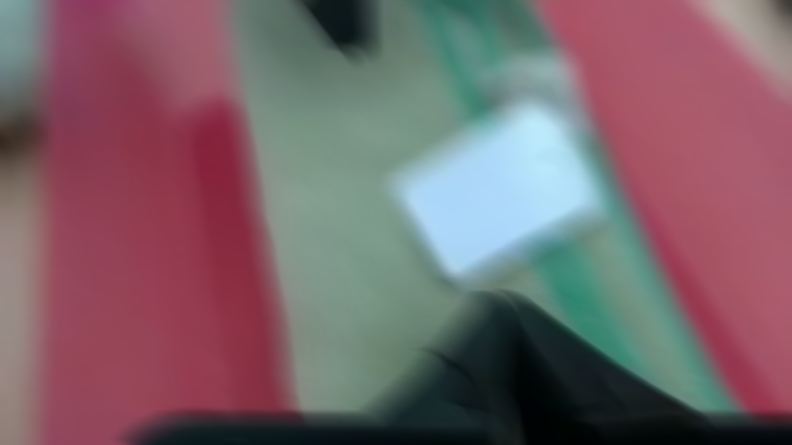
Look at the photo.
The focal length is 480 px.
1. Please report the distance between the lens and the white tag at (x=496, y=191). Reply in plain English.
12.5 centimetres, roughly.
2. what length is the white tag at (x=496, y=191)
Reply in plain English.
Around 4.9 centimetres long.
